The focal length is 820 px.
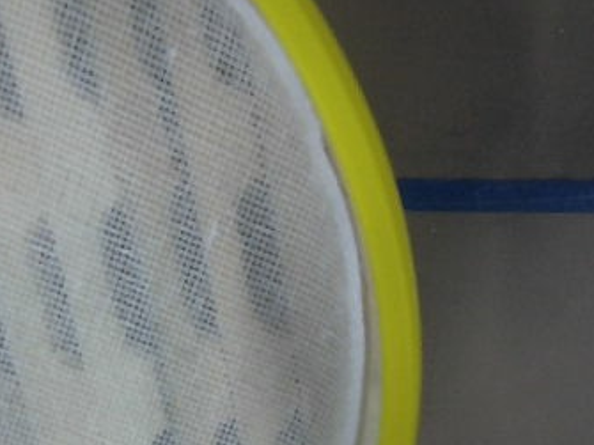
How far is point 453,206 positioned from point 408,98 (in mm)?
35

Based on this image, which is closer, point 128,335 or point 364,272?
point 364,272

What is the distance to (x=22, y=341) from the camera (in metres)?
0.203

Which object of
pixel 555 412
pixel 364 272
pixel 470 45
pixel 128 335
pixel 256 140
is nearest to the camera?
pixel 364 272

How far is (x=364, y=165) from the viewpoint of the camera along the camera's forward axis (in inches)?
5.49

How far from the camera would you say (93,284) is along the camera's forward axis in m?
0.196

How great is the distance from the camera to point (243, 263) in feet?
0.607

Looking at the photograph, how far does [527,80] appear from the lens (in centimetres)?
24.4

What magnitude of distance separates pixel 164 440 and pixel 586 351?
143 millimetres

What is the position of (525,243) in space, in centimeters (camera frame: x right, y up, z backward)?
(7.0, -0.7, -25.5)

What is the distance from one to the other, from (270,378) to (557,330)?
11.8cm

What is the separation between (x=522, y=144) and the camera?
0.248 meters

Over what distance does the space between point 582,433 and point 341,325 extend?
137 millimetres

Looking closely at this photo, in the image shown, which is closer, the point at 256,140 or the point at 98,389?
the point at 256,140

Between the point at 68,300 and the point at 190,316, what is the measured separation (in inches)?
1.25

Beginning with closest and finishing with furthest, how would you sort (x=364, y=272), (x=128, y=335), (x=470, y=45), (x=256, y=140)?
(x=364, y=272), (x=256, y=140), (x=128, y=335), (x=470, y=45)

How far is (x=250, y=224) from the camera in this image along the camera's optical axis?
0.182 m

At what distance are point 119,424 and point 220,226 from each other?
5.9 cm

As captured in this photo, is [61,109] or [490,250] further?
[490,250]

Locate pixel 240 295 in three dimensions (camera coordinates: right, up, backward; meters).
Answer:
(-0.013, -0.017, -0.187)

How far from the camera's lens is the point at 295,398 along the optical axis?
18.2 centimetres

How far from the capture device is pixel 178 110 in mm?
179

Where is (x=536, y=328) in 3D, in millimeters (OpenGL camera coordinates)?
(76, -34, -261)
